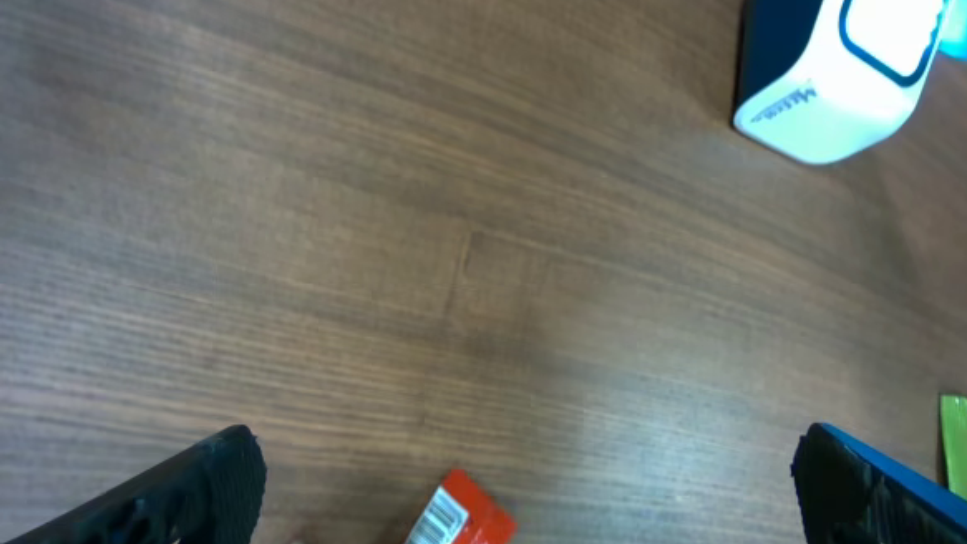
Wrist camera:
> Work out how far the gripper fingertips are from the barcode strip at x=440, y=523.
122 mm
